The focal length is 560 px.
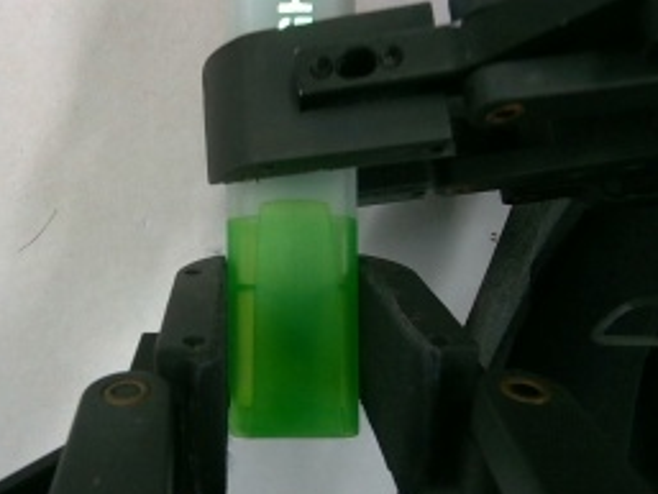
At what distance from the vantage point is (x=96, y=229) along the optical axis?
14.4cm

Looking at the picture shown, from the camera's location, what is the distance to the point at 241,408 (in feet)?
0.278

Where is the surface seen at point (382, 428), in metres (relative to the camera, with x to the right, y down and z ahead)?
(0.008, 0.027, 0.083)

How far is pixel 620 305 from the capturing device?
24.6 cm

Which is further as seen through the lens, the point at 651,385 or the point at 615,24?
the point at 651,385

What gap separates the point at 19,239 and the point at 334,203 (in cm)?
9.5

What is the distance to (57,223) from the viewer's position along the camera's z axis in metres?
0.140

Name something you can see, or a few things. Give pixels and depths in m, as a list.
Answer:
- marker (295, 213): 0.087 m

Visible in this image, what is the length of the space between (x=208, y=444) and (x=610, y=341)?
8.51 inches

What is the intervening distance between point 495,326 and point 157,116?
12.9 cm

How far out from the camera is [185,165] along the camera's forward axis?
6.01 inches

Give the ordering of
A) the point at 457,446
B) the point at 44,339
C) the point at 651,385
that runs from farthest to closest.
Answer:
the point at 651,385
the point at 44,339
the point at 457,446

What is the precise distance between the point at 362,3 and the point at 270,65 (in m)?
0.106

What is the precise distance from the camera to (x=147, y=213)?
0.488 feet

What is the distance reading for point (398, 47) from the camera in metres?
0.077

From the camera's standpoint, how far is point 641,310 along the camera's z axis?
0.248m

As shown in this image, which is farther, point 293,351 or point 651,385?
point 651,385

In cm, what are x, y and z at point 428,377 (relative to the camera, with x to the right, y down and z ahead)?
(1.2, 1.6, 6.9)
